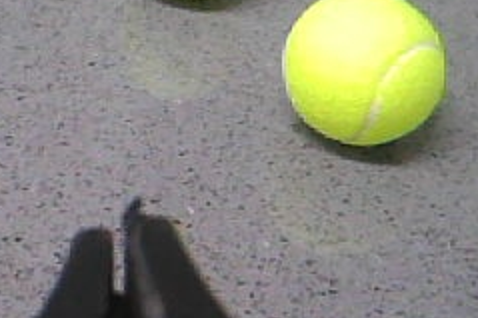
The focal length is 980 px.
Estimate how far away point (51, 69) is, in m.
0.466
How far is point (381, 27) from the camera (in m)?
0.402
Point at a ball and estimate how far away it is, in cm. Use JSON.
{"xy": [365, 61], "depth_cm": 39.6}
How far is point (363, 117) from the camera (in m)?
0.400
